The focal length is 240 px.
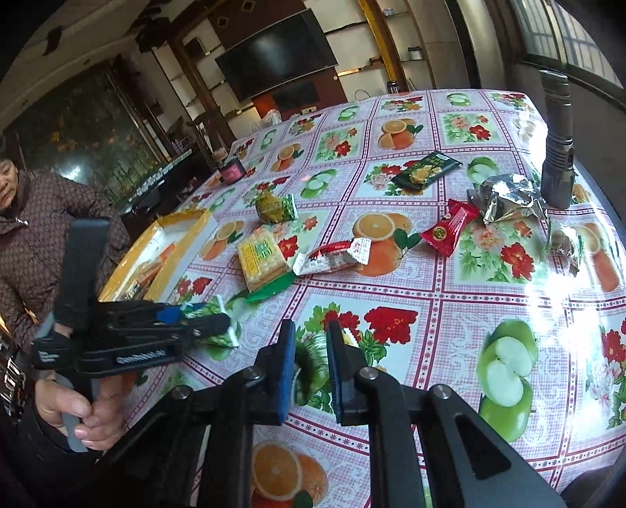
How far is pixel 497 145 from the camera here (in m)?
0.238

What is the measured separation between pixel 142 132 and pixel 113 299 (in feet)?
11.094

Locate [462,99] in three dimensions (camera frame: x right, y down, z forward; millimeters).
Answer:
(299, -324, 318)

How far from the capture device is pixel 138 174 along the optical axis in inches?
97.12

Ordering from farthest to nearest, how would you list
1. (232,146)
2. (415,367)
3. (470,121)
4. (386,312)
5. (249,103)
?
1. (249,103)
2. (232,146)
3. (470,121)
4. (386,312)
5. (415,367)

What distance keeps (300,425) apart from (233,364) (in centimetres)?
8.6

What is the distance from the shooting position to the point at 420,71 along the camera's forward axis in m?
1.424

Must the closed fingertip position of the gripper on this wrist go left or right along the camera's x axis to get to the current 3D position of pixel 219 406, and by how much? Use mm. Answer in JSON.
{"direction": "left", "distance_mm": 29}

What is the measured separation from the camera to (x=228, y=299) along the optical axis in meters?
0.258

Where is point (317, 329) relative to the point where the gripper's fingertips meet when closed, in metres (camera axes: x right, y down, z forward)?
(0.005, 0.017, 0.063)

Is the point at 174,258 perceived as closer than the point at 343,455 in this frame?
No

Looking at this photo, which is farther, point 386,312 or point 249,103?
point 249,103

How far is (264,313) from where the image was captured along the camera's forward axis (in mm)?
225

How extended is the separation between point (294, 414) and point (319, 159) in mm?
410

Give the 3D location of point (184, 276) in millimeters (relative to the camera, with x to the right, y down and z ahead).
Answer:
(-191, 18, 333)

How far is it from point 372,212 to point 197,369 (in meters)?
0.253

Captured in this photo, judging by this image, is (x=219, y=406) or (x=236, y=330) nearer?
(x=219, y=406)

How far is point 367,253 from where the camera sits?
0.215 meters

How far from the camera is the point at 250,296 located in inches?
9.15

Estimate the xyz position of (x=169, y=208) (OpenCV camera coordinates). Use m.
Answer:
(-1.208, -0.486, 1.790)

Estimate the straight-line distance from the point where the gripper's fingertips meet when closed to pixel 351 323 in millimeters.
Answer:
65

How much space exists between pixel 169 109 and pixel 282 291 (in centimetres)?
380.5

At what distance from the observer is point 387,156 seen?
0.338 meters

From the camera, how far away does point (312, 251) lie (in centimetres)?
24.0

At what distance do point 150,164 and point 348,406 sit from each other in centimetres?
365.0

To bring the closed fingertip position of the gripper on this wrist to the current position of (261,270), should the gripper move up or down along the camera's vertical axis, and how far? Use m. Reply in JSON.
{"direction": "up", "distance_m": 0.030}

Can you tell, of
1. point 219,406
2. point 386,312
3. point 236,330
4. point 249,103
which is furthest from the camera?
point 249,103
